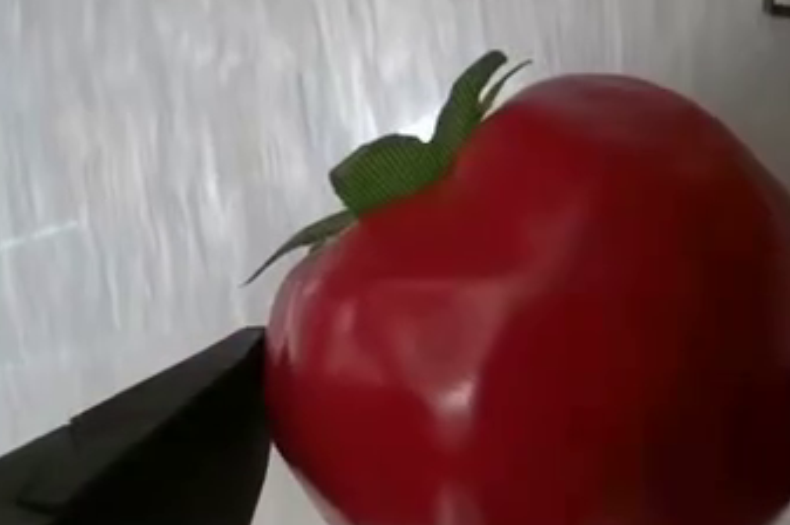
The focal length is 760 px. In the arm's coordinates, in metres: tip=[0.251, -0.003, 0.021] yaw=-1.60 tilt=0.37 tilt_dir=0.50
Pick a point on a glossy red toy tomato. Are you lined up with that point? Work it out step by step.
Glossy red toy tomato: at (552, 350)
Where the gripper would land: (530, 366)
Error right in the image ≈ 0.006 m
Error up in the image ≈ 0.009 m
Image right, in the arm's axes = (cos(yaw), sin(yaw)) = (cos(-1.60), sin(-1.60)) = (-0.029, -1.000)
Image up, in the arm's axes = (-sin(yaw), cos(yaw)) = (1.000, -0.029)
Move = error right * image right + error up * image up = 0.006 * (-0.029, -1.000) + 0.009 * (1.000, -0.029) = (0.009, -0.006) m
Target = tip + move = (0.251, -0.003) + (0.009, -0.006) = (0.260, -0.009) m
Distance to move = sqrt(0.009^2 + (-0.006)^2) = 0.011 m
Lined up (within 0.02 m)? 0.011 < 0.02, so yes
